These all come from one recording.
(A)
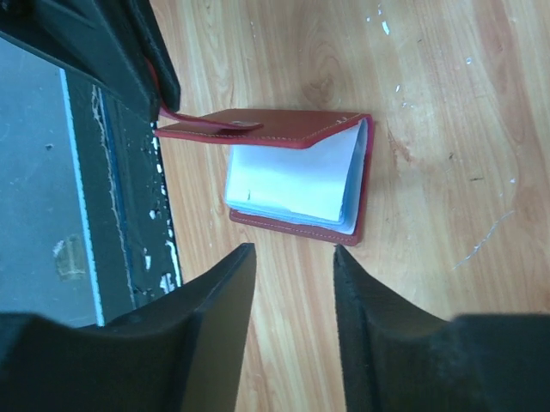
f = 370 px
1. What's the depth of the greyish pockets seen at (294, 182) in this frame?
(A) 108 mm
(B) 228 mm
B
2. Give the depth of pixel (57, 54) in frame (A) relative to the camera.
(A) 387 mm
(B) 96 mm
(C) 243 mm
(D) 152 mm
D
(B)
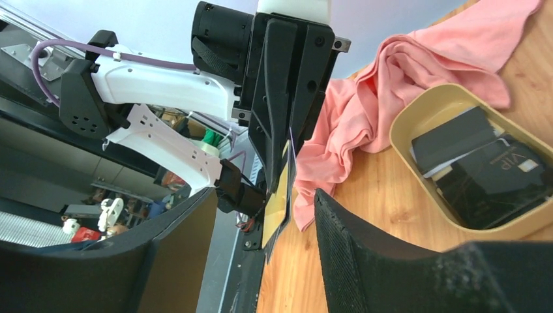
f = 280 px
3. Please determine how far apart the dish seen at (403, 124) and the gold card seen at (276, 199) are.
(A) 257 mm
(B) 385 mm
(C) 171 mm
A
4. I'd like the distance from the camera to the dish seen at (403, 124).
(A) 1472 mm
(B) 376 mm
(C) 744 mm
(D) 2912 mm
B
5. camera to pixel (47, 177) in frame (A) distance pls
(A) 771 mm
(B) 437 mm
B
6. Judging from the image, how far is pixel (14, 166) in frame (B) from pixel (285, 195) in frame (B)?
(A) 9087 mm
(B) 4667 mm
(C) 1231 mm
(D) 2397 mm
B
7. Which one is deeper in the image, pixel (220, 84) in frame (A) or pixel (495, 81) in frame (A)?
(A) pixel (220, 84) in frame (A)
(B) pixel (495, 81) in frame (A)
A
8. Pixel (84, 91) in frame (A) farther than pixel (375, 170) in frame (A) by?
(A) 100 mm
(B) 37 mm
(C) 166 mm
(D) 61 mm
C
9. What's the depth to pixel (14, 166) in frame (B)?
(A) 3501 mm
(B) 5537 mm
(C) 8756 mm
A
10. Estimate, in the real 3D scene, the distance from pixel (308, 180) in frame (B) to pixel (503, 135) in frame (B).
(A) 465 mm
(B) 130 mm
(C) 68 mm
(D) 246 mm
D
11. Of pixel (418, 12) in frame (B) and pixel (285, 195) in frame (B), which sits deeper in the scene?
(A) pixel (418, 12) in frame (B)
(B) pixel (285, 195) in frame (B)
A
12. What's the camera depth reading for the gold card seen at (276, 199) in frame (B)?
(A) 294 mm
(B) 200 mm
B
